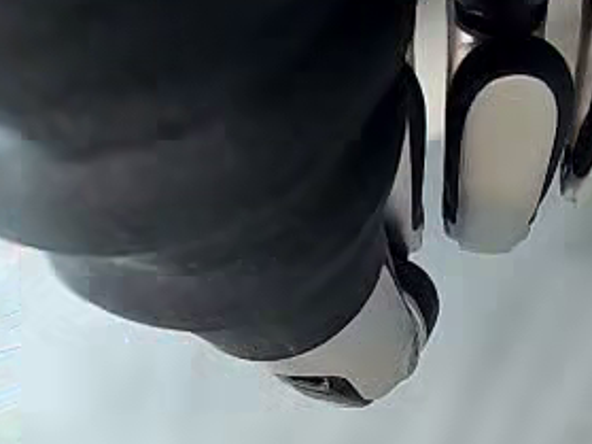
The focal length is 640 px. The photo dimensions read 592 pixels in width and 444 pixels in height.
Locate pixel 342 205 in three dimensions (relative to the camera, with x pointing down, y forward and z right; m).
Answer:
(-0.002, 0.076, 0.006)

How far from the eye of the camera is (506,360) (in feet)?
2.002

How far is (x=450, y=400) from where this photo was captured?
678 millimetres

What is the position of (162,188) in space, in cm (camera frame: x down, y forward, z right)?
(-0.3, 6.1, -1.2)

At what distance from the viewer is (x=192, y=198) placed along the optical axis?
63mm

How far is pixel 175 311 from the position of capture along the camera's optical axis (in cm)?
8.9

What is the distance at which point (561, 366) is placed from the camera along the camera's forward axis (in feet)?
1.853

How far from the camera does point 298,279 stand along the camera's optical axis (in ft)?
0.277

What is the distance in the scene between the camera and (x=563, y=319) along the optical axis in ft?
1.801

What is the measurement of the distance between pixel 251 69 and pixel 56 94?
1.4 centimetres

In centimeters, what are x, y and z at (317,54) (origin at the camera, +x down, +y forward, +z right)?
(-1.5, 5.8, 0.2)

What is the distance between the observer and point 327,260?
0.083 m

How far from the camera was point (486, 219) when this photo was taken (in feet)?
0.378
